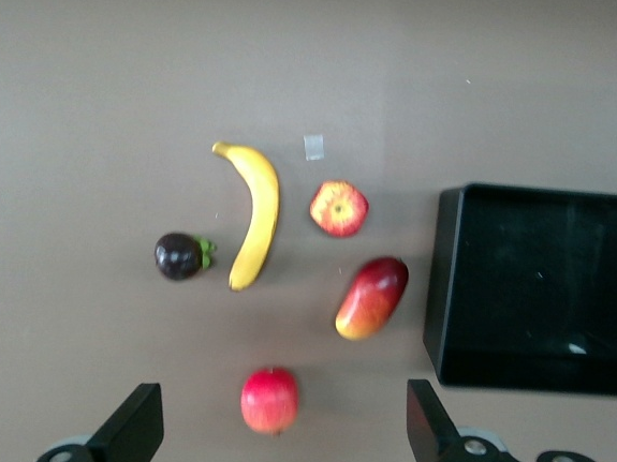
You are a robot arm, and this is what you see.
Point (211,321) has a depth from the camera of 56.9 cm.
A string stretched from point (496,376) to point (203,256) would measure 39.8 cm.
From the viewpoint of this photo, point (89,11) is 51.5 cm away.
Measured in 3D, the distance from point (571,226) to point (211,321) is 50.6 cm.
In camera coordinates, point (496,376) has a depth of 51.1 cm.
